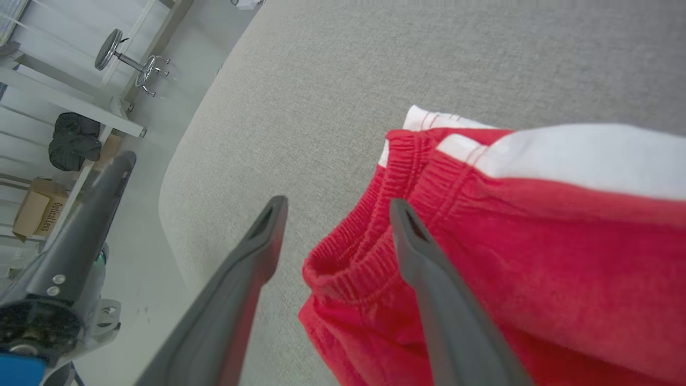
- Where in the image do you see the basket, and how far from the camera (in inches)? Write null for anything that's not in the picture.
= null
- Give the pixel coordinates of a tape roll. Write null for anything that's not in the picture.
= null
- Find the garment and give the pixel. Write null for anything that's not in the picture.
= (536, 242)
